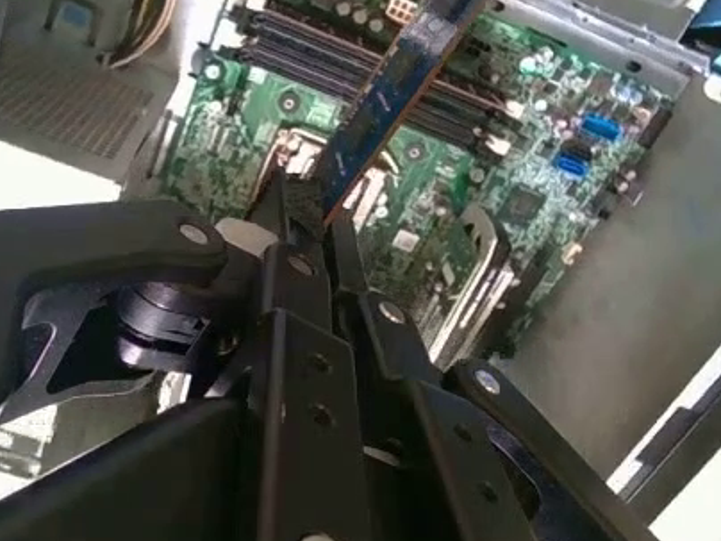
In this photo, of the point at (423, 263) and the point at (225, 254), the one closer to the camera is the point at (225, 254).
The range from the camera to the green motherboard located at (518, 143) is 40 centimetres.
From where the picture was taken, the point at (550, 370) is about 43 centimetres away.
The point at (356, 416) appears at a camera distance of 9 centimetres.
